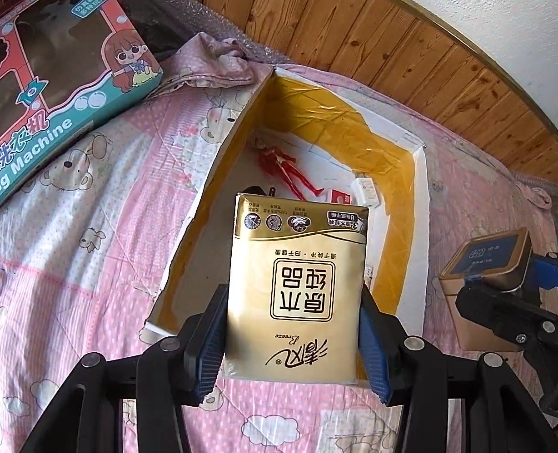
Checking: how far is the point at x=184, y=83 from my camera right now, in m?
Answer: Around 0.35 metres.
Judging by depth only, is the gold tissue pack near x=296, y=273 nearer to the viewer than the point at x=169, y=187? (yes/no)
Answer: yes
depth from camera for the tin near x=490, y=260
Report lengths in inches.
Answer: It's roughly 4 inches from the lens.
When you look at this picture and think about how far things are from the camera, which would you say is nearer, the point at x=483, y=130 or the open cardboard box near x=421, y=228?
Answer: Closer: the open cardboard box near x=421, y=228
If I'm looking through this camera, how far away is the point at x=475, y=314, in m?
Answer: It's 0.10 metres away.
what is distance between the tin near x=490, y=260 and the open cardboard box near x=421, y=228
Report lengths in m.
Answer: ~0.18 metres
